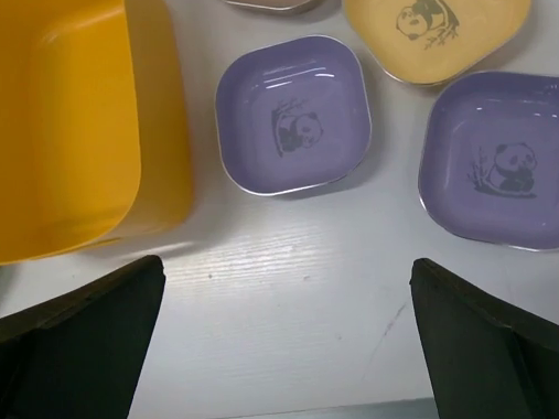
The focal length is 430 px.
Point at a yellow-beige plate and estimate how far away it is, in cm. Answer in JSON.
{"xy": [430, 11], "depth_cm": 41.1}
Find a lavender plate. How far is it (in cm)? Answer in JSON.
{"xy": [516, 173], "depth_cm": 37.7}
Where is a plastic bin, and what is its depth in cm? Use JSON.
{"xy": [65, 143], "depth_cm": 48.7}
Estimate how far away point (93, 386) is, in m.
0.100
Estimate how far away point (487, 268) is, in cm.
37.5
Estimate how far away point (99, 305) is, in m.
0.104
